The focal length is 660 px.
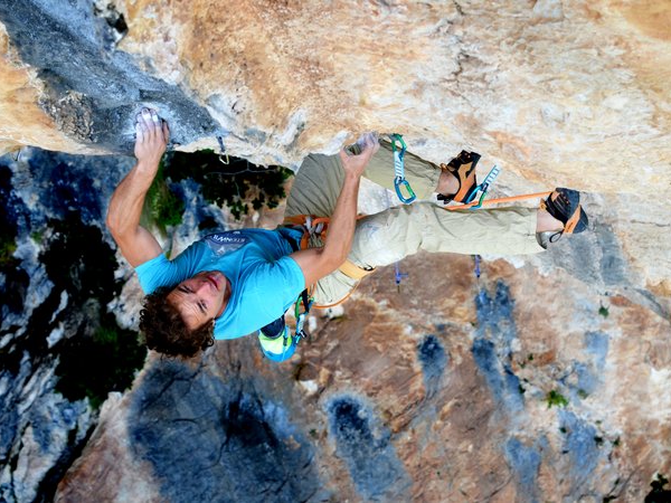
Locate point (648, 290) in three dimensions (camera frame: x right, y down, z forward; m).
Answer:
(2.75, 0.34, 5.71)

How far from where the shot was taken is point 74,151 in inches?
179

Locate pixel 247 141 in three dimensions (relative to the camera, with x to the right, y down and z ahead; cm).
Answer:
(-56, -70, 424)

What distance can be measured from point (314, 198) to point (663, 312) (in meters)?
3.52

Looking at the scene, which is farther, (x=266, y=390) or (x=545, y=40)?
(x=266, y=390)

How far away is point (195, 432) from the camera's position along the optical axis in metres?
6.74

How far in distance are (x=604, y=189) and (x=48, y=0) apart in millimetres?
3208

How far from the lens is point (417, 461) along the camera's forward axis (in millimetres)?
6908

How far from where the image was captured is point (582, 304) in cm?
652

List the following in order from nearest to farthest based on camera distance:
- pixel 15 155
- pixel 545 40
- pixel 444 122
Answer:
pixel 545 40
pixel 444 122
pixel 15 155

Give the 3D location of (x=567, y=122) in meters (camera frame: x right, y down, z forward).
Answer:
(1.20, -0.67, 3.37)

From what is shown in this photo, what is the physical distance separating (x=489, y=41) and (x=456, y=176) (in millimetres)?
1454

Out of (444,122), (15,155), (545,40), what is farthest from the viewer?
(15,155)

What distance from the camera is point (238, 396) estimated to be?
23.0 feet

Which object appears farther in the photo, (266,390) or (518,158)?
(266,390)

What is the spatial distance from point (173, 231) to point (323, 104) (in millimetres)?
3469

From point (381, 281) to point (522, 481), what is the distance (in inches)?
100

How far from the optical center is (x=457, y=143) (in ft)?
13.4

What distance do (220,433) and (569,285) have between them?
12.6 feet

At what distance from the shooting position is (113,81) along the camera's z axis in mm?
3672

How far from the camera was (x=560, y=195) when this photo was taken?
4064 millimetres

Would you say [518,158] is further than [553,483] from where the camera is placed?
No

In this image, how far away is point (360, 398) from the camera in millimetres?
6991
